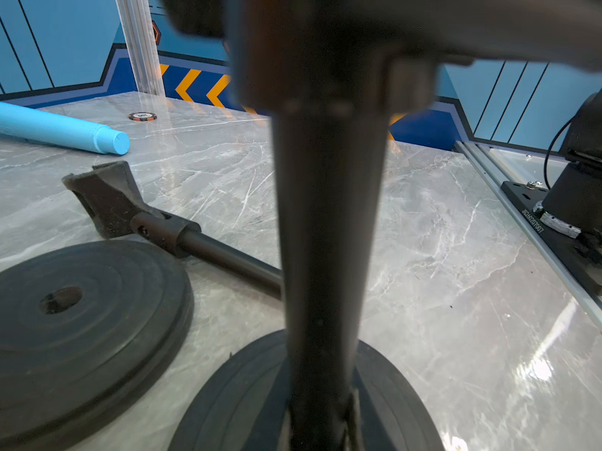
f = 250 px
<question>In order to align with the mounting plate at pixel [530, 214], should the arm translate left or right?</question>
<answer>right</answer>
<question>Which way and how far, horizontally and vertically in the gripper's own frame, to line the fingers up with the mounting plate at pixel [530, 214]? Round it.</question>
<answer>25 centimeters to the right, 4 centimeters down</answer>
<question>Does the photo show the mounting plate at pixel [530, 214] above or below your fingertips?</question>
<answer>above</answer>
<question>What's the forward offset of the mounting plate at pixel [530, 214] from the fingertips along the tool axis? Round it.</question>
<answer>21 centimeters</answer>
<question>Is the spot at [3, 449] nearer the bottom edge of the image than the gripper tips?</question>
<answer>yes</answer>
